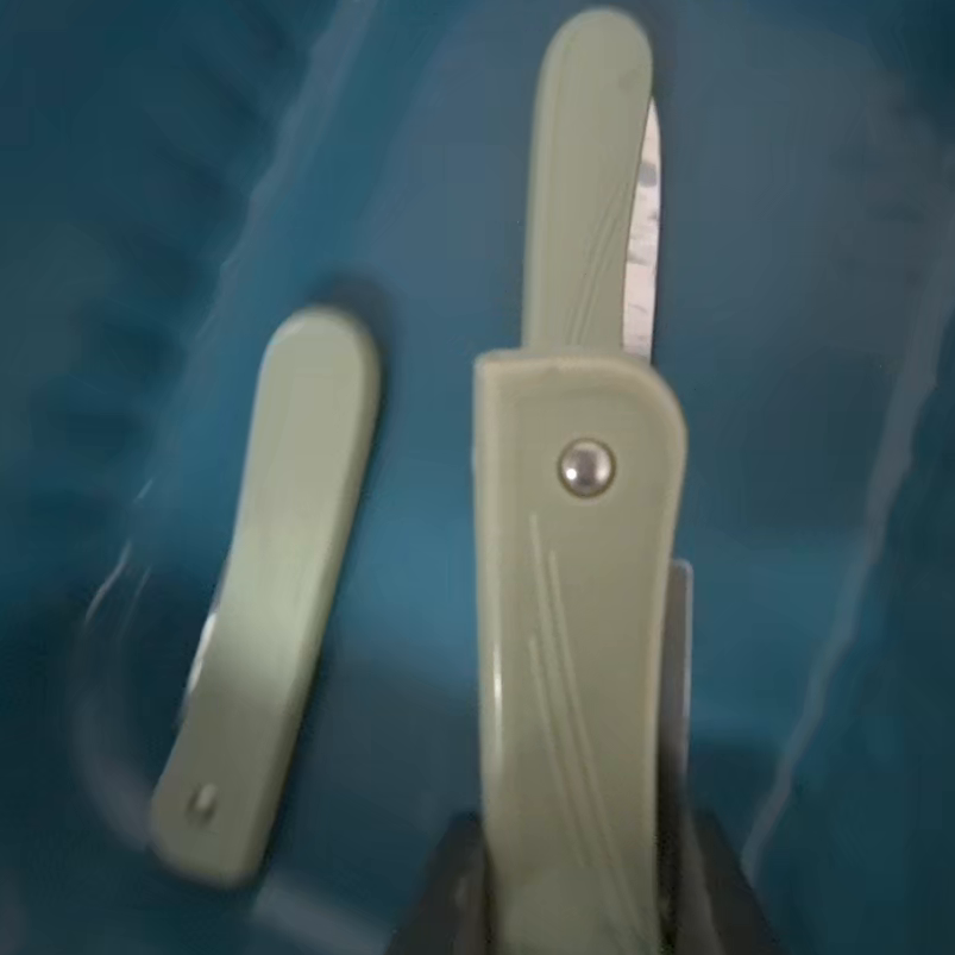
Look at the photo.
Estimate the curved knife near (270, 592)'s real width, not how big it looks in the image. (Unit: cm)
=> Around 2.1 centimeters, I'd say.
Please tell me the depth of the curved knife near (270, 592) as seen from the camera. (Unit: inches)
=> The depth is 5.9 inches.
